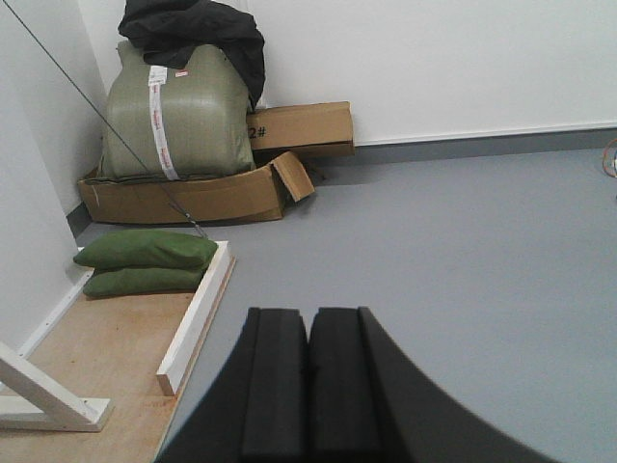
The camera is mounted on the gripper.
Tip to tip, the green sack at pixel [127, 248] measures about 0.46 m.
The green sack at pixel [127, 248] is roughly 0.13 m across.
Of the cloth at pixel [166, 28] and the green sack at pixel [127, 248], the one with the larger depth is the cloth.
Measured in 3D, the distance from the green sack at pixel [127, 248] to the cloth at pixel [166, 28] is 0.93 m.
